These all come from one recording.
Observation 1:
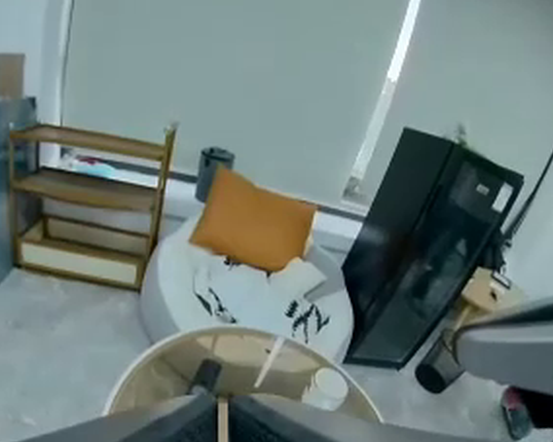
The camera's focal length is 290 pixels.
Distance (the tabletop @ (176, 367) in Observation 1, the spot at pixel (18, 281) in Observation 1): 1.1 m
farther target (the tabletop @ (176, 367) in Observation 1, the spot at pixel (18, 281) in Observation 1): The spot at pixel (18, 281) in Observation 1
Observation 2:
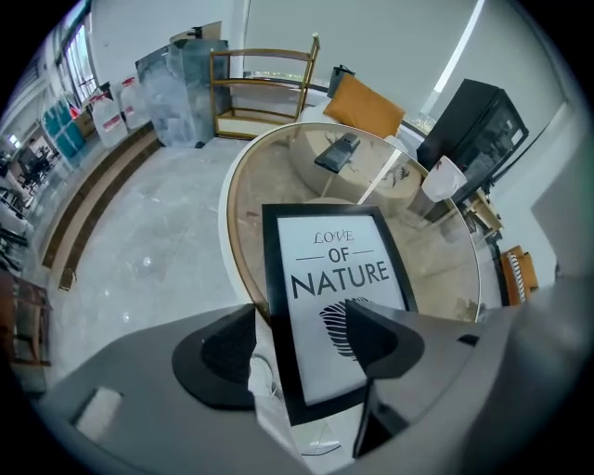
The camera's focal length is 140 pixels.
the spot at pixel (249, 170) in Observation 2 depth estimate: 0.2 m
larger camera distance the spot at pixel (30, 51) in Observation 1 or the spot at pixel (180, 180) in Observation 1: The spot at pixel (180, 180) in Observation 1
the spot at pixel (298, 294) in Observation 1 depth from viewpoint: 1.3 m
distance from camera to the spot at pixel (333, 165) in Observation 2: 0.2 m
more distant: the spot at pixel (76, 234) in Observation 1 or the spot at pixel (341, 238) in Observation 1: The spot at pixel (341, 238) in Observation 1
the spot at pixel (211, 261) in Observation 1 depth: 1.3 m
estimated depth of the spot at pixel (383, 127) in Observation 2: 0.8 m
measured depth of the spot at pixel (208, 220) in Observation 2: 0.6 m
